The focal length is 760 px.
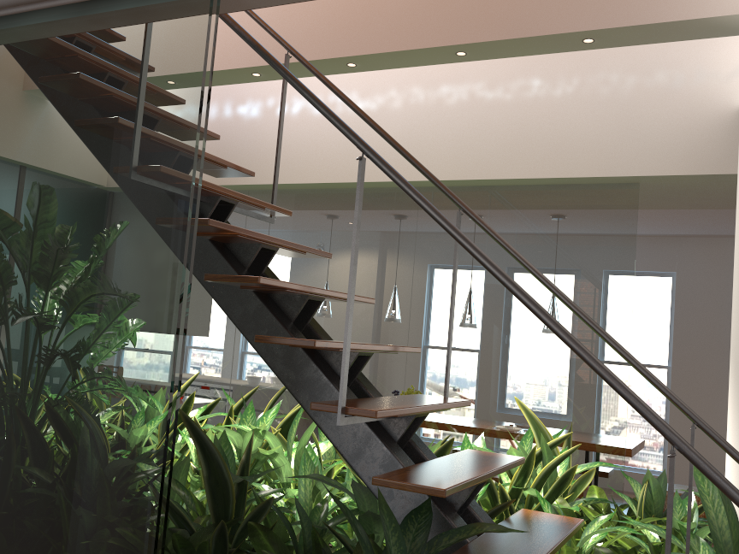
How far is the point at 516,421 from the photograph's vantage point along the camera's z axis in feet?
13.2

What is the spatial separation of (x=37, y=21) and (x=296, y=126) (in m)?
2.41

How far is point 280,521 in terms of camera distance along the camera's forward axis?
263 centimetres

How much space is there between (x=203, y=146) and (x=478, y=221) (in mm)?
1079

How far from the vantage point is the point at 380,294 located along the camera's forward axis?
444 centimetres

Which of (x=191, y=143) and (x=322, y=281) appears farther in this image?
(x=322, y=281)

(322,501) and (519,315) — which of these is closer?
(322,501)

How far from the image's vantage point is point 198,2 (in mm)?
2025

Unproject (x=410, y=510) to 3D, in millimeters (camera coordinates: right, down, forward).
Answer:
(116, 657, 2138)

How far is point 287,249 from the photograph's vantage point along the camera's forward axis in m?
2.67

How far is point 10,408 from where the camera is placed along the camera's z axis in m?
2.17

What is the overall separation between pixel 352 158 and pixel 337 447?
2.49 meters

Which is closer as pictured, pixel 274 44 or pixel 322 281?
pixel 274 44

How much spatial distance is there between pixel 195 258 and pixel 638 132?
7.71 ft

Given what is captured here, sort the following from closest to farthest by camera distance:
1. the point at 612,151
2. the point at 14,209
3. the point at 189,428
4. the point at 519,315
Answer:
the point at 14,209 < the point at 189,428 < the point at 612,151 < the point at 519,315

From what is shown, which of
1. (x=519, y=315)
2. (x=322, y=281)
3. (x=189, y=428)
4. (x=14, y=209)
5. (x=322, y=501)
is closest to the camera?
(x=14, y=209)

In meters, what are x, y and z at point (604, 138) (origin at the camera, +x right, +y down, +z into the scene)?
(1.18, -0.70, 3.83)

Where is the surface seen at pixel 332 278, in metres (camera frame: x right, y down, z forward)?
(-0.23, 0.01, 4.58)

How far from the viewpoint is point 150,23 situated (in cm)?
209

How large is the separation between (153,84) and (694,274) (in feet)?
23.5

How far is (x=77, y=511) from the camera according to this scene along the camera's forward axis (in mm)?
2016

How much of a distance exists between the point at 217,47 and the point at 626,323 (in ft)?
8.37

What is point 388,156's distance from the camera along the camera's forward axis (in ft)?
14.2
